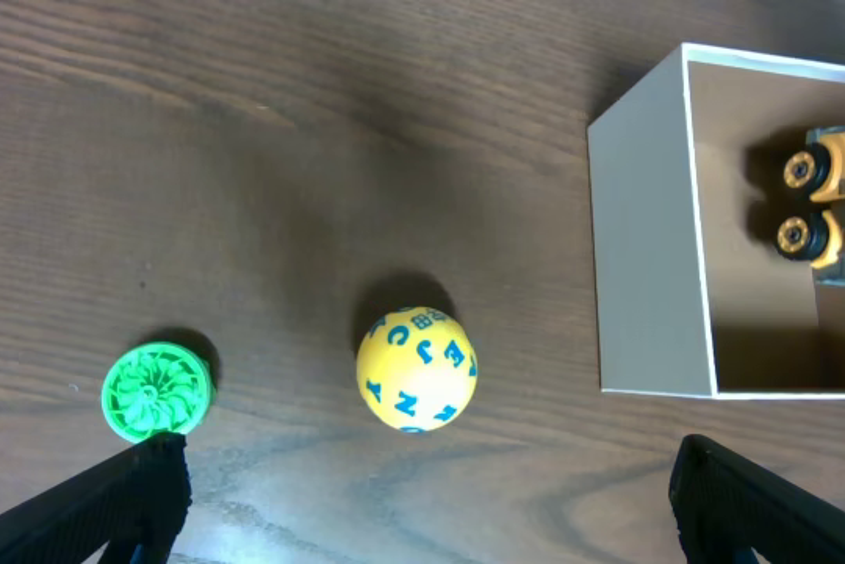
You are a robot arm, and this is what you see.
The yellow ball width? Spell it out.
six centimetres

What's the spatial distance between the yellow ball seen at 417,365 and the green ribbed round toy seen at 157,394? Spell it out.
thirteen centimetres

